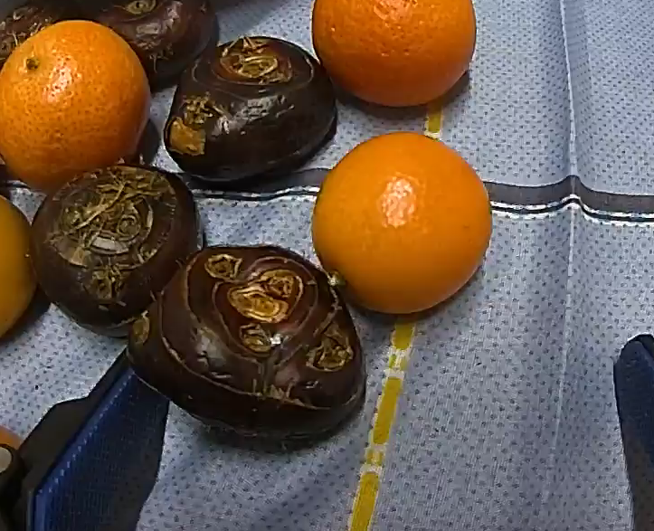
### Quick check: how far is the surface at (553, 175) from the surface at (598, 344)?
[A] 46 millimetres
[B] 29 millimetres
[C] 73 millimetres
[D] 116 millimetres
[A] 46 millimetres

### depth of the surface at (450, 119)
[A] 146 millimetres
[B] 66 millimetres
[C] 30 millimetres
[A] 146 millimetres

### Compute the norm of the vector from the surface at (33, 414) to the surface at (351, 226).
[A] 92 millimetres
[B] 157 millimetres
[A] 92 millimetres

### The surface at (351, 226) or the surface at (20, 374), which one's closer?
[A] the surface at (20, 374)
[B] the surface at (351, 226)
[B] the surface at (351, 226)

